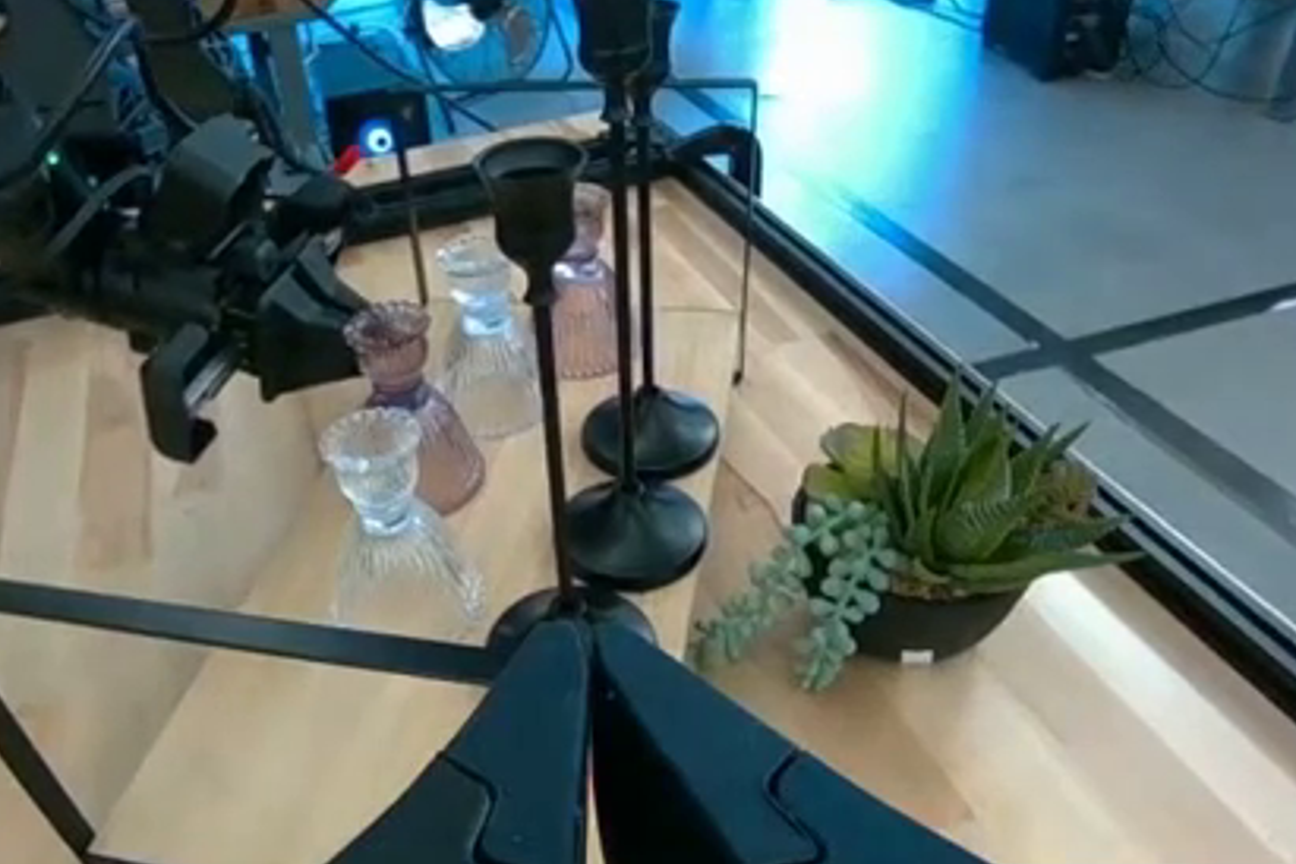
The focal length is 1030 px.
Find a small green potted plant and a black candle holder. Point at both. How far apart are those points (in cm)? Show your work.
Small green potted plant: pixel (941, 515), depth ≈ 39.3 cm
Black candle holder: pixel (528, 168), depth ≈ 35.3 cm
Difference in the image plane ≈ 19.9 cm
Depth difference = 39.3 - 35.3 = 4.0 cm
Total distance = √(difference in the image plane² + depth difference²) = √(19.9² + 4.0²) = 20.3 cm
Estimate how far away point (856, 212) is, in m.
2.644
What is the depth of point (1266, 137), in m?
2.727
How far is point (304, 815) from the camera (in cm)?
37.0
